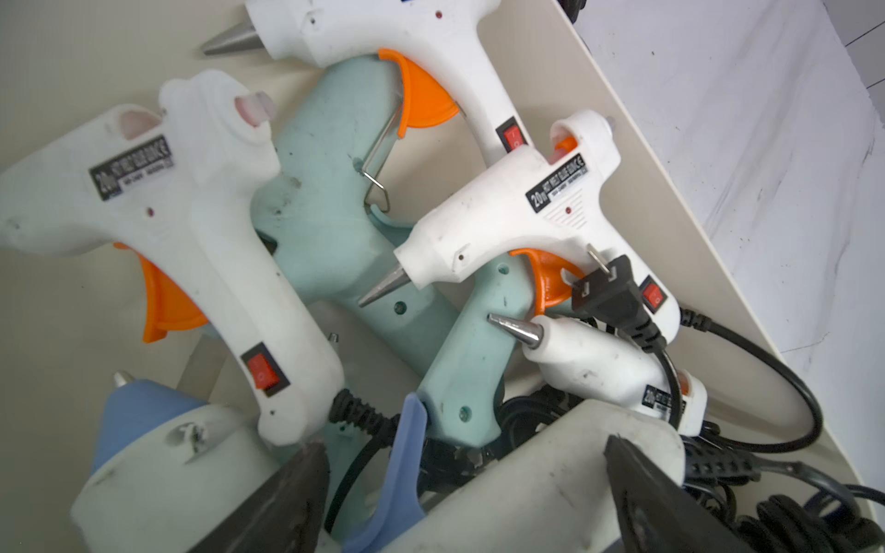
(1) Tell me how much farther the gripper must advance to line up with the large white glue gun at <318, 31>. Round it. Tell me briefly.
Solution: 3 inches ahead.
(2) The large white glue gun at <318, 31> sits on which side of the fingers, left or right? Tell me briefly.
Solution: Left, I think.
